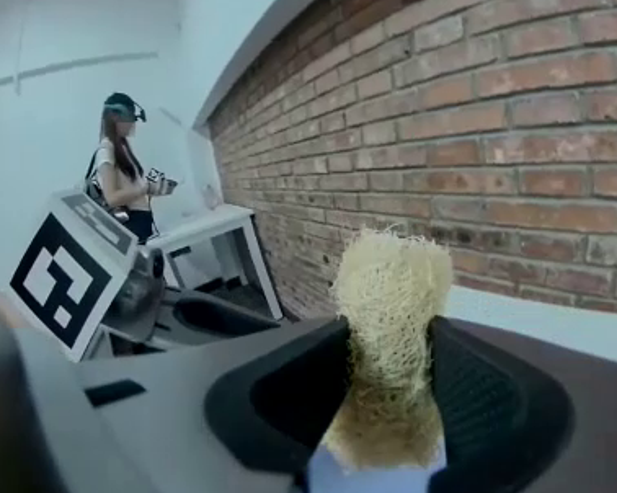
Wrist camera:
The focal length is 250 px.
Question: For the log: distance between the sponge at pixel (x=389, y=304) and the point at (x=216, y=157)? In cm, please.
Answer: Approximately 223 cm.

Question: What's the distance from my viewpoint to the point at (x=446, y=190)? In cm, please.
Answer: Approximately 43 cm.

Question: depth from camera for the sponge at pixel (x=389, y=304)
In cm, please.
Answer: Approximately 9 cm.

